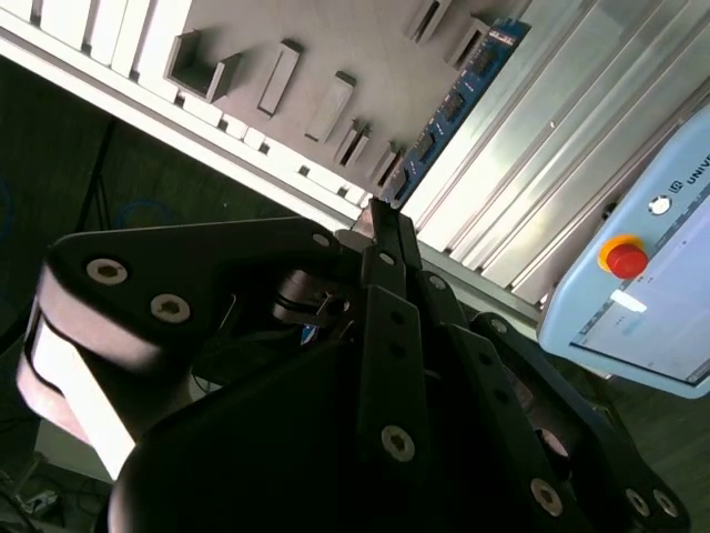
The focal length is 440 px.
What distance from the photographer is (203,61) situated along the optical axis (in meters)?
0.35

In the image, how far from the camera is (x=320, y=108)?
35.1cm

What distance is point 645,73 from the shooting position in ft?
1.11

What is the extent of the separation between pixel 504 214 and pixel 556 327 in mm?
121

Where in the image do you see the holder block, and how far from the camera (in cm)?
(332, 44), 33.4 cm

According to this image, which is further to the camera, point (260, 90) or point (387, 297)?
point (260, 90)

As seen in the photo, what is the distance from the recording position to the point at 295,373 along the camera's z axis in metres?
0.08

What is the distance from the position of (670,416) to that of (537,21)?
6.429 ft

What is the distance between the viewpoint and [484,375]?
91 millimetres

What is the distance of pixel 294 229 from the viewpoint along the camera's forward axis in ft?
0.37

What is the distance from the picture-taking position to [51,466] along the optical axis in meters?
2.10

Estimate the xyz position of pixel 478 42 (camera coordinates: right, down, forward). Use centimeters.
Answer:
(8.8, -15.5, 30.8)

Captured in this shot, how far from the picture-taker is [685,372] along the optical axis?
1.526ft

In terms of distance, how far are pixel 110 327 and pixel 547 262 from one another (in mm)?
429

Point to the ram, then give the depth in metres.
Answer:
(450, 106), 0.168 metres

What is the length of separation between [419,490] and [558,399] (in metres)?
0.06

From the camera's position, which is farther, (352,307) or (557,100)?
(557,100)

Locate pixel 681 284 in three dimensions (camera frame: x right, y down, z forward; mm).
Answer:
(303, 20, 402)

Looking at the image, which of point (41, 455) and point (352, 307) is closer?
point (352, 307)
